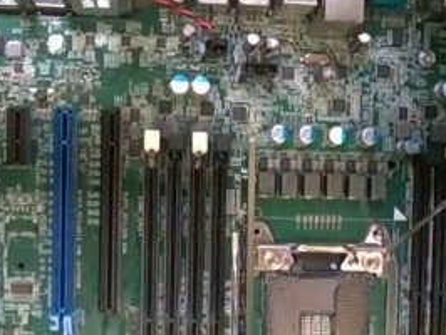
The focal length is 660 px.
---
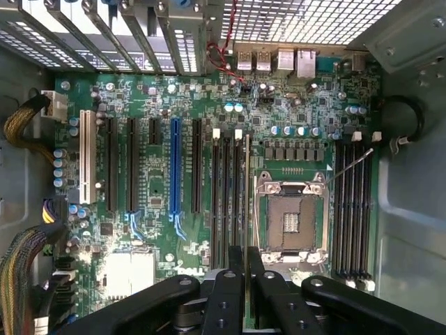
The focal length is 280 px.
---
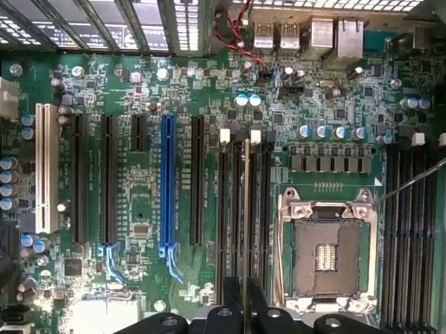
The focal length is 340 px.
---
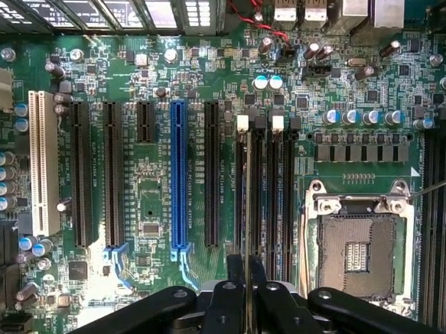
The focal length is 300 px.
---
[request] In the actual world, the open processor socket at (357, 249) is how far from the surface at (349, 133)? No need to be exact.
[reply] 77 mm
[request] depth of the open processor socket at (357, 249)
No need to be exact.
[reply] 197 mm
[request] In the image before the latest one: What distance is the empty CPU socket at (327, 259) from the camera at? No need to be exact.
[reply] 248 mm
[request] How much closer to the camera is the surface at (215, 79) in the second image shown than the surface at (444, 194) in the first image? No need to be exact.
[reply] 44 mm
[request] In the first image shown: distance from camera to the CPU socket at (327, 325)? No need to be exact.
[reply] 303 mm
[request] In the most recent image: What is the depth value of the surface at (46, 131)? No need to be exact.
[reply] 174 mm
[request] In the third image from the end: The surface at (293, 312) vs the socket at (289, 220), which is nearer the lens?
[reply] The surface at (293, 312)
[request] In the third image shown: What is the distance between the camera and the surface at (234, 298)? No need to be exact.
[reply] 122 mm
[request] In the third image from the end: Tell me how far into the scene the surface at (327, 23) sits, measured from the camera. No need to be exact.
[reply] 195 mm
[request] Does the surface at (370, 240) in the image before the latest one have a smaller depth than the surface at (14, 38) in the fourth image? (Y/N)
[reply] N
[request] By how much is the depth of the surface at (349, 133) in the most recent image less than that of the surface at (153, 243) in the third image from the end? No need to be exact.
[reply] 75 mm
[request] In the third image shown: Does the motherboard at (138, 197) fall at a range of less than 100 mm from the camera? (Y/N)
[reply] N
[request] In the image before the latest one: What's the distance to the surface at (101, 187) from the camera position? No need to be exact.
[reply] 232 mm
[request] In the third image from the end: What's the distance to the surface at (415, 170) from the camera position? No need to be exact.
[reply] 235 mm
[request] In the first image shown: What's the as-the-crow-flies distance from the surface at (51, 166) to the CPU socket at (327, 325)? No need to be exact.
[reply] 146 mm
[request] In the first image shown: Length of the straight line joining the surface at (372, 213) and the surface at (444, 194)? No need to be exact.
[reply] 35 mm
